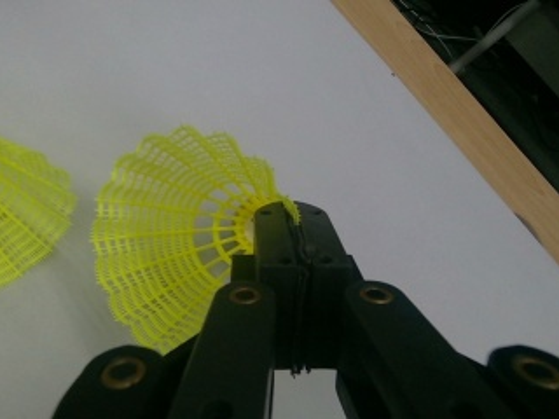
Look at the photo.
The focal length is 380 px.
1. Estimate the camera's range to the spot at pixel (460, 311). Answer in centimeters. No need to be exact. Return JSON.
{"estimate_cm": 21}
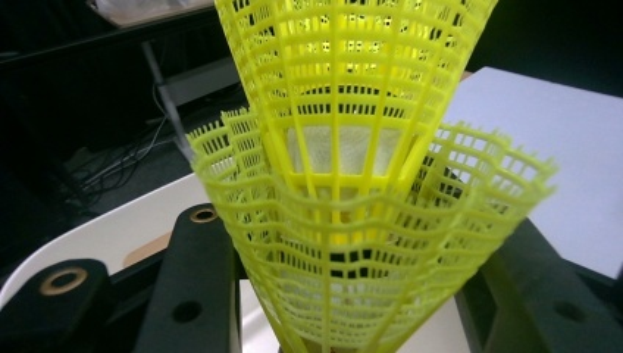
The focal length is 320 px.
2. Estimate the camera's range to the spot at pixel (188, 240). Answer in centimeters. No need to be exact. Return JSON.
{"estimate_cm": 7}
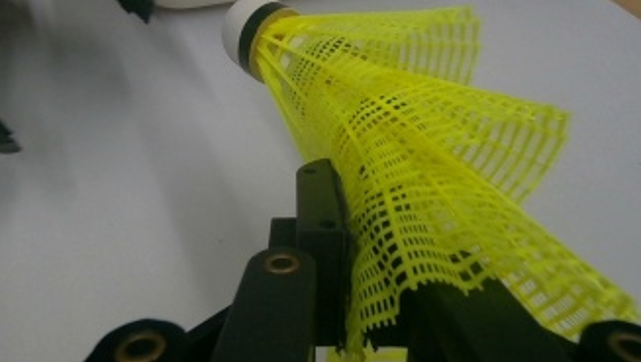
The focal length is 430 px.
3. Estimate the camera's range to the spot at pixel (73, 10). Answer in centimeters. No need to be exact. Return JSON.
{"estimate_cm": 25}
